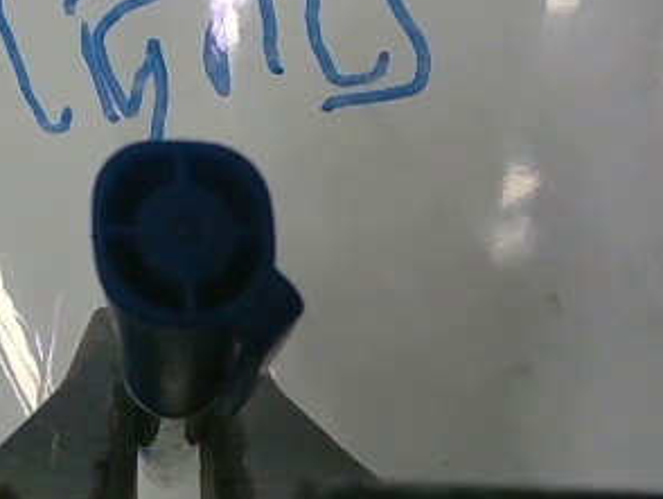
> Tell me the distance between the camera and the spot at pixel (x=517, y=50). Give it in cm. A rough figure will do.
19
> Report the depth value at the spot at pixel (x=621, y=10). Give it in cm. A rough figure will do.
19
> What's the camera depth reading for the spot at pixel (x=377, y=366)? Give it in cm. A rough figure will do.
20
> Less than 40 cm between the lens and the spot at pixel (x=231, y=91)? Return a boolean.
True
